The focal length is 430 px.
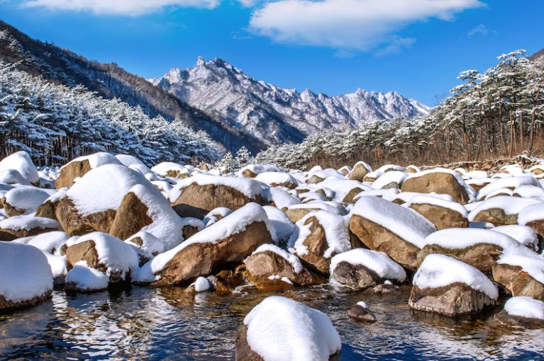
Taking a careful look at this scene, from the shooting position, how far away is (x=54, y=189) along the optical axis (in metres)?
22.2

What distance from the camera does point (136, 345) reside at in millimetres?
7481

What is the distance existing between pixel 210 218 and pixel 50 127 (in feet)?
148

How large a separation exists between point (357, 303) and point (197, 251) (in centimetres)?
483

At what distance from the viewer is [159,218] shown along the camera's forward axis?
14365 mm

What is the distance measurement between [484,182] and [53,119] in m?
47.7

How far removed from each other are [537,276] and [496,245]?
70.1 inches

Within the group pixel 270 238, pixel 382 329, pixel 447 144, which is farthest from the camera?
pixel 447 144

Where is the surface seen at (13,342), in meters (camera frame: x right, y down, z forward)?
(-4.53, 2.85, 7.45)

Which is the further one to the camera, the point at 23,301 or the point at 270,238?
the point at 270,238

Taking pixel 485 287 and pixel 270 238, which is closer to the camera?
pixel 485 287

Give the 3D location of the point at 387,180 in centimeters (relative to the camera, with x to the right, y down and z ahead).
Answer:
(600, 4, 2256)

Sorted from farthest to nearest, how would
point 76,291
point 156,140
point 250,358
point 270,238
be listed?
point 156,140 → point 270,238 → point 76,291 → point 250,358

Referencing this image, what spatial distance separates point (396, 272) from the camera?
11.8 metres

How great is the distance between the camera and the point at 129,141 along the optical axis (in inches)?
2612

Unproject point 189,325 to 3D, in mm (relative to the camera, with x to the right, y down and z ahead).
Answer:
(-1676, 2932, 8616)

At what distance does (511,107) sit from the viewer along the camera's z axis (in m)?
43.9

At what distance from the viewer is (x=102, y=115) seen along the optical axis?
216 ft

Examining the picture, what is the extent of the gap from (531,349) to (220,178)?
1257 cm

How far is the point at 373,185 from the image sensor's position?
2336 cm

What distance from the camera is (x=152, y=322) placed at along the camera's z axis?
882cm

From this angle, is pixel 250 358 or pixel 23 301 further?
pixel 23 301

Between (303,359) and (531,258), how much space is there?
7.14 m
